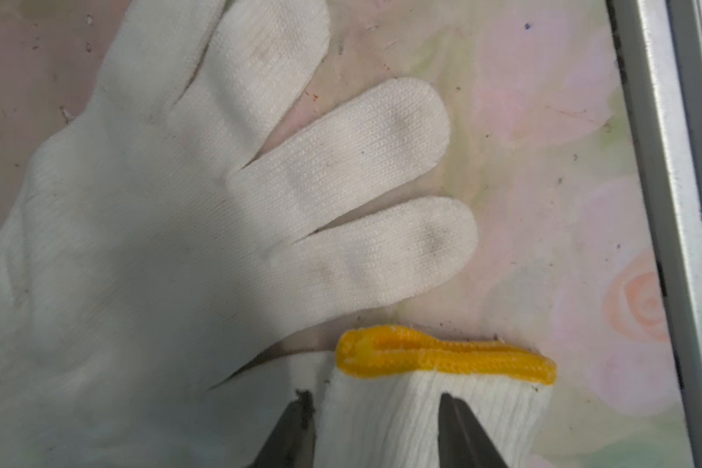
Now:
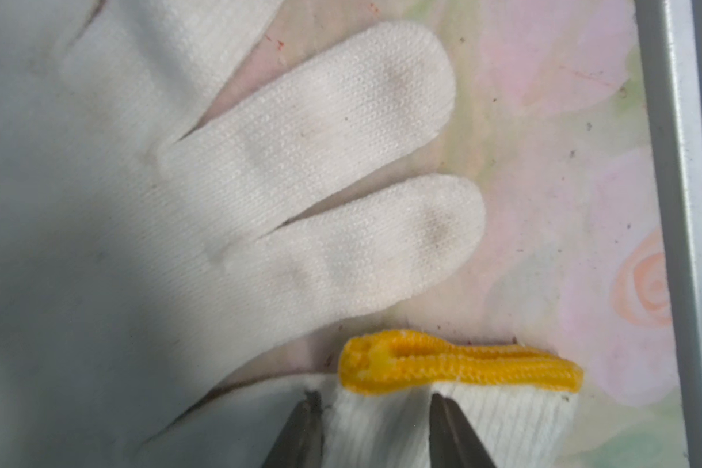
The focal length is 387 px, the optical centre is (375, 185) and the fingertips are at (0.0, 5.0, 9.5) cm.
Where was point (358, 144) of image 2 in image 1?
[371, 172]
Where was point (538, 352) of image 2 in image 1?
[516, 348]
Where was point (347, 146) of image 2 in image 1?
[362, 173]
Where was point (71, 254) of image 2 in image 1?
[168, 247]
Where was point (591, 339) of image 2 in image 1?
[585, 347]
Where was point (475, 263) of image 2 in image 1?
[471, 271]
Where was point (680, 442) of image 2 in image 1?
[685, 459]
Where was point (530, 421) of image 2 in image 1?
[506, 408]
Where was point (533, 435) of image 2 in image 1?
[509, 420]
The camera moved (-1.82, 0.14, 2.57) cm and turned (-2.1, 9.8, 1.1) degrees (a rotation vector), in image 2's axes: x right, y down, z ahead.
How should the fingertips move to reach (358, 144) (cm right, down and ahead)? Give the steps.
Match in image 1: (371, 172)
Lens distortion: small
With the camera's turn undone = (371, 172) rotated by (2.1, -9.8, -1.1) degrees = (304, 158)
Disparity in x = 304 − 358 = -54 px
Pixels from centre = 304 − 375 = -71 px
Depth = (focal length × move right − pixels from centre × move ahead) ÷ disparity = (387 × (-1.82) − (-71) × 2.57) ÷ (-54) = (-704.34 − (-182.47)) ÷ (-54) = -521.87 ÷ (-54) = 9.7 cm
Right of the camera = (x − centre x) × depth ÷ focal length = (358 − 375) × 9.7 ÷ 387 = -0.4 cm
Down from the camera = (y − centre y) × depth ÷ focal length = (144 − 185) × 9.7 ÷ 387 = -1.0 cm
From the fingertips = (right, down, depth) − fingertips = (-0.4, -1.0, 9.7) − (0.0, 5.0, 9.5) = (-0.4, -6.0, 0.2) cm
If I closed now, would that point be between the fingertips? no
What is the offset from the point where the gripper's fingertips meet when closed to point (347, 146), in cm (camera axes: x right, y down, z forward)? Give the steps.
Match in image 1: (362, 173)
Lens distortion: small
With the camera's turn undone = (362, 173) rotated by (2.1, -9.8, -1.1) degrees = (294, 159)
Disparity in x = 294 − 347 = -53 px
Pixels from centre = 294 − 375 = -81 px
Depth = (focal length × move right − pixels from centre × move ahead) ÷ disparity = (387 × (-1.82) − (-81) × 2.57) ÷ (-53) = (-704.34 − (-208.17)) ÷ (-53) = -496.17 ÷ (-53) = 9.4 cm
Right of the camera = (x − centre x) × depth ÷ focal length = (347 − 375) × 9.4 ÷ 387 = -0.7 cm
Down from the camera = (y − centre y) × depth ÷ focal length = (146 − 185) × 9.4 ÷ 387 = -0.9 cm
From the fingertips = (right, down, depth) − fingertips = (-0.7, -0.9, 9.4) − (0.0, 5.0, 9.5) = (-0.7, -5.9, -0.1) cm
If I closed now, would that point be between the fingertips? no
